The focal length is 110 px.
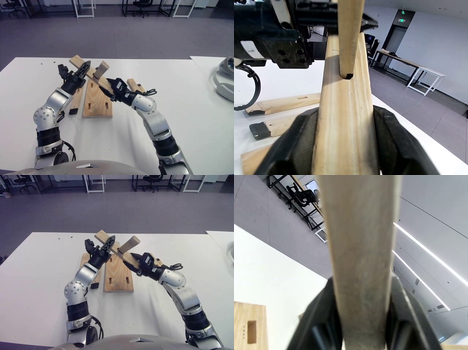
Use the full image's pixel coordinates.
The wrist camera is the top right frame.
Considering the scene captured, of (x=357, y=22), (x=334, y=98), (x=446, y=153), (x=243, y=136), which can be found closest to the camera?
(x=357, y=22)

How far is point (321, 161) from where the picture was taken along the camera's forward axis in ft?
0.220

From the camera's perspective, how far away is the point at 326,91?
90 mm

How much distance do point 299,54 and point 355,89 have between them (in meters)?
0.069

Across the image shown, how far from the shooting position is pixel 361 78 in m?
0.100

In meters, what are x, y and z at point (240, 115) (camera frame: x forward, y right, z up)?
(0.253, -0.253, -0.046)

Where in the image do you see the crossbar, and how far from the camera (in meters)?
(349, 36), 0.066 meters

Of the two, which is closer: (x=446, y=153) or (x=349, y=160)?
(x=349, y=160)

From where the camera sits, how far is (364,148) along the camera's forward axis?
71 mm

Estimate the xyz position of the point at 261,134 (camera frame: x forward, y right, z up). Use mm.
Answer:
(220, -177, -78)

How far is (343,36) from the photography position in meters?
0.066

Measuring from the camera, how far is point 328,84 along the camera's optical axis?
0.093m

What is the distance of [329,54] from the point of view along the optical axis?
0.107 metres

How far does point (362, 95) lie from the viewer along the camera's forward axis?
9.2 centimetres

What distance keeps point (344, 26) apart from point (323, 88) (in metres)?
0.048

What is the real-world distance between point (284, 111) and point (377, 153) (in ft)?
0.966

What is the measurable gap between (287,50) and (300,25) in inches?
1.12

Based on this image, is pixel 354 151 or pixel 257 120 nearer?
pixel 354 151

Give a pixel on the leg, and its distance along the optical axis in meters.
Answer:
(343, 120), 0.080 meters
